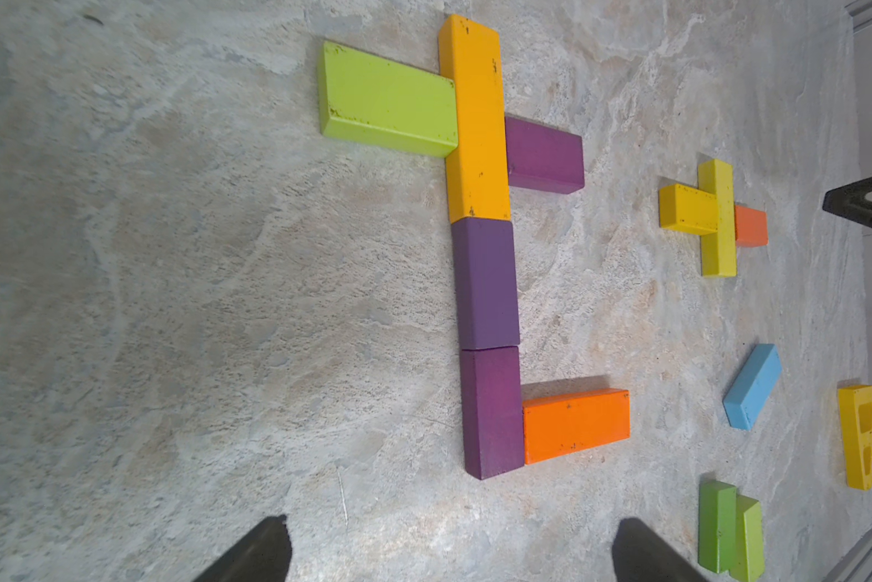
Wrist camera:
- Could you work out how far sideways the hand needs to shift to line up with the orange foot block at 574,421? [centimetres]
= right by 6.7
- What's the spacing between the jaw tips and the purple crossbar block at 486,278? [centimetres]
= 11.0
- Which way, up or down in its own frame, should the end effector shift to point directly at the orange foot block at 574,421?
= down
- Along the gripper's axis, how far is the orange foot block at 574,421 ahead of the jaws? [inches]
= 3.9
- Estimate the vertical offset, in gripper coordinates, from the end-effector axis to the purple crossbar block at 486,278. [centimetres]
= up by 2.3
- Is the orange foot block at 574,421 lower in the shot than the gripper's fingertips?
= no
